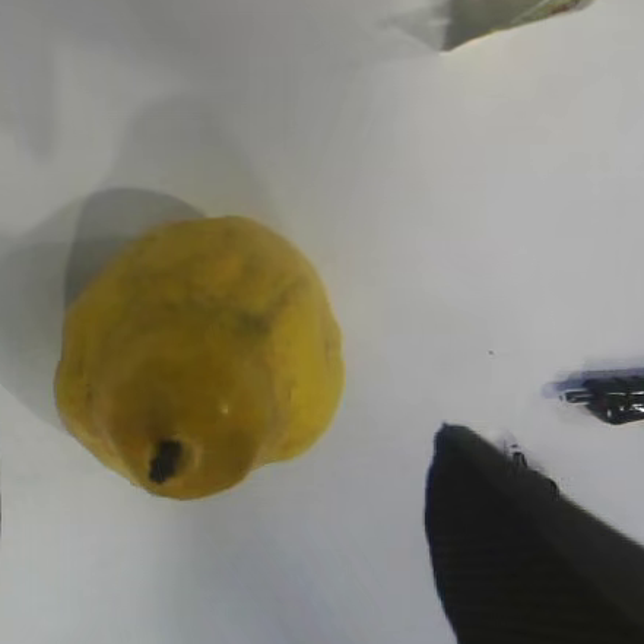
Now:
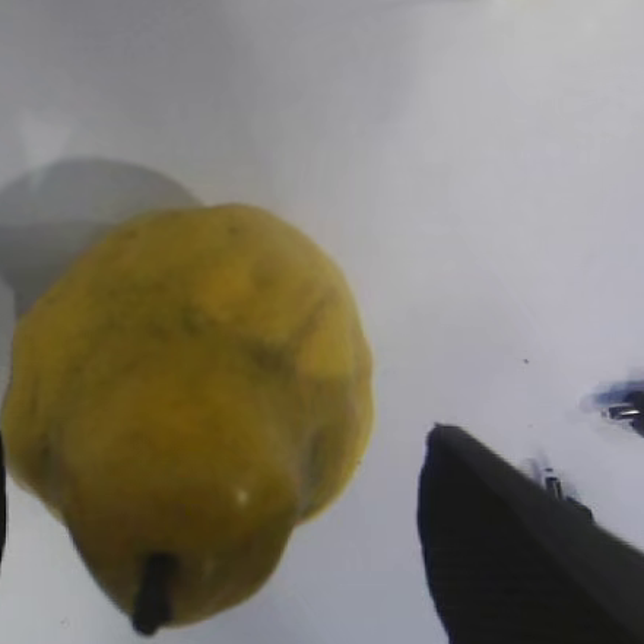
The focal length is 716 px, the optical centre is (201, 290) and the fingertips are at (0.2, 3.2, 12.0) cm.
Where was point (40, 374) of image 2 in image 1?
[85, 341]
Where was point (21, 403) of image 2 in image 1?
[71, 363]
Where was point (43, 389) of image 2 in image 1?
[87, 350]
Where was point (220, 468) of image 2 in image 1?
[210, 385]
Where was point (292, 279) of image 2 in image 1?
[271, 268]
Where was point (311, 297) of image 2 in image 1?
[285, 280]
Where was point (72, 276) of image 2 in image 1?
[107, 271]
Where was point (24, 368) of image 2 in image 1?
[73, 338]
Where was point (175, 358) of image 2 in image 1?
[181, 320]
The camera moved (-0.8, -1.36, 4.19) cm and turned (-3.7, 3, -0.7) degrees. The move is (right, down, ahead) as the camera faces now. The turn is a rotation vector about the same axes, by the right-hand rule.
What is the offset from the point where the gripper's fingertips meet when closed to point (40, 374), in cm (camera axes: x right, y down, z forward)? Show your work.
In image 1: (85, 341)
Lens distortion: small
With the camera's turn undone = (85, 341) rotated by (3.7, -3, 0.7) degrees = (46, 293)
Disparity in y = 293 − 374 = -81 px
Pixels from centre = 293 − 290 = 3 px
Depth = (focal length × move down − pixels from centre × move ahead) / disparity = (716 × (-1.36) − 3 × 4.19) / (-81) = (-973.76 − 12.57) / (-81) = -986.33 / (-81) = 12.2 cm
Right of the camera = (x − centre x) × depth / focal length = (40 − 201) × 12.2 / 716 = -2.7 cm
Down from the camera = (y − centre y) × depth / focal length = (374 − 290) × 12.2 / 716 = 1.4 cm
From the fingertips = (right, down, depth) − fingertips = (-2.7, 1.4, 12.2) − (0.2, 3.2, 12.0) = (-2.9, -1.8, 0.2) cm
Between the fingers? maybe
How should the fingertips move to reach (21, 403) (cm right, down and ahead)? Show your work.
In image 1: (71, 363)
Lens distortion: small
With the camera's turn undone = (71, 363) rotated by (3.7, -3, 0.7) degrees = (32, 315)
Disparity in y = 315 − 403 = -88 px
Pixels from centre = 315 − 290 = 25 px
Depth = (focal length × move down − pixels from centre × move ahead) / disparity = (716 × (-1.36) − 25 × 4.19) / (-88) = (-973.76 − 104.75) / (-88) = -1078.51 / (-88) = 12.3 cm
Right of the camera = (x − centre x) × depth / focal length = (21 − 201) × 12.3 / 716 = -3.1 cm
Down from the camera = (y − centre y) × depth / focal length = (403 − 290) × 12.3 / 716 = 1.9 cm
From the fingertips = (right, down, depth) − fingertips = (-3.1, 1.9, 12.3) − (0.2, 3.2, 12.0) = (-3.3, -1.3, 0.3) cm
Between the fingers? maybe
